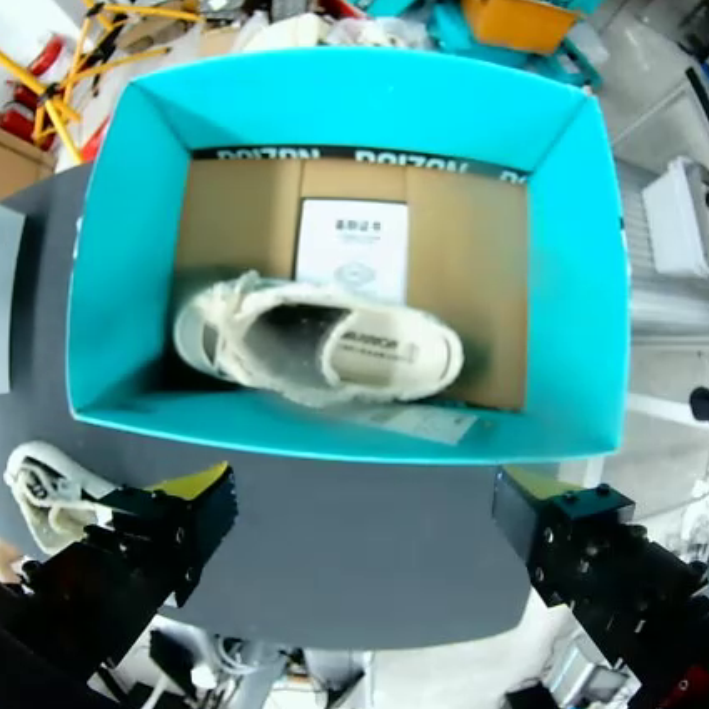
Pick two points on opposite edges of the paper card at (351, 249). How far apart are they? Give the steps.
Physical size ≈ 11.1 cm
Edges: (298, 246), (407, 253)
Size in pixels = sqrt((407 - 298)^2 + (253 - 246)^2) = 109 px
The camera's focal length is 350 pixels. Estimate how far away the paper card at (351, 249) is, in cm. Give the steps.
Depth = focal length * physical size / size in pixels = 350 * 11.1 / 109 = 35.6 cm
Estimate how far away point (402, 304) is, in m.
0.346
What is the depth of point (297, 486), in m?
0.349
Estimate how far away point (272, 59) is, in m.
0.198
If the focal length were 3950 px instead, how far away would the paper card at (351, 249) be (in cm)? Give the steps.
Depth = focal length * physical size / size in pixels = 3950 * 11.1 / 109 = 402.2 cm
